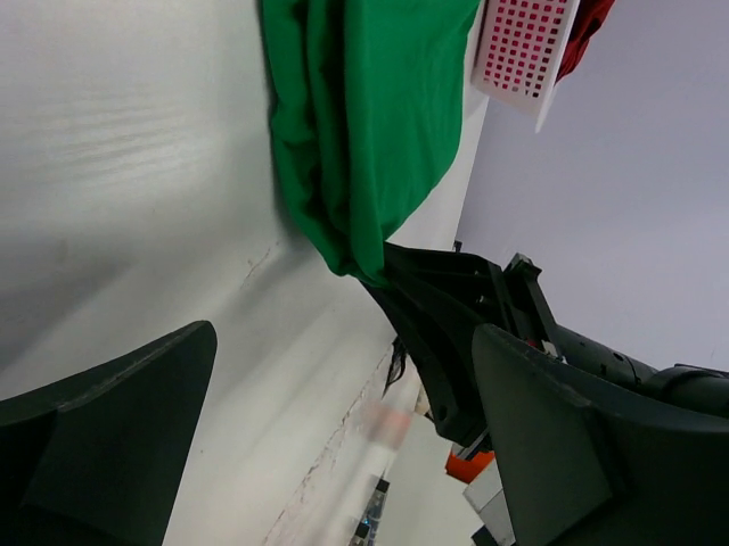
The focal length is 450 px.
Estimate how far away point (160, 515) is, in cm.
11.1
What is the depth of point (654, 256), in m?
0.845
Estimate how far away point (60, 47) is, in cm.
11.5
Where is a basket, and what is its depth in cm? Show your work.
Pixel: (525, 34)
Edges: (480, 44), (559, 65)
Apparent span = sqrt((559 - 480)^2 + (65 - 44)^2) = 82 px
Actual span ≈ 10.3 cm
Depth = focal length * actual span / apparent span = 450 * 10.3 / 82 = 56.5 cm
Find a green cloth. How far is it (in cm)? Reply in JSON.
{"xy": [393, 150], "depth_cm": 29.8}
